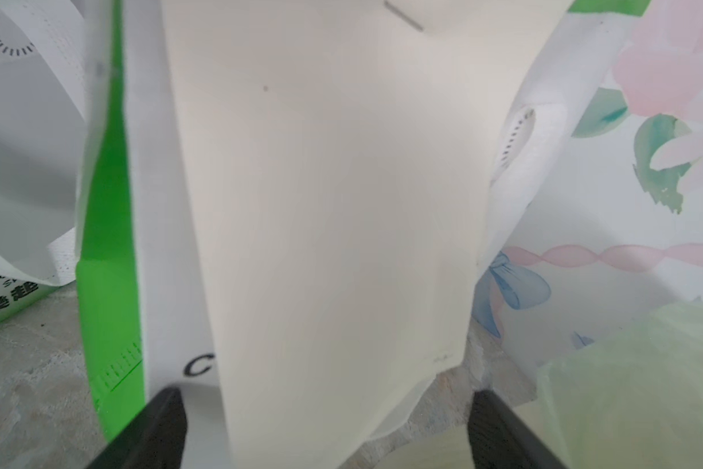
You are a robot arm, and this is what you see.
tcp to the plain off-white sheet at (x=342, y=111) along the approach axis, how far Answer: 14 mm.
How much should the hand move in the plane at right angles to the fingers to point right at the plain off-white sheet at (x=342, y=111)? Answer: Right: 1 mm; up: 66 mm.
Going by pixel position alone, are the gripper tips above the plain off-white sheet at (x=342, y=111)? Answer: No.
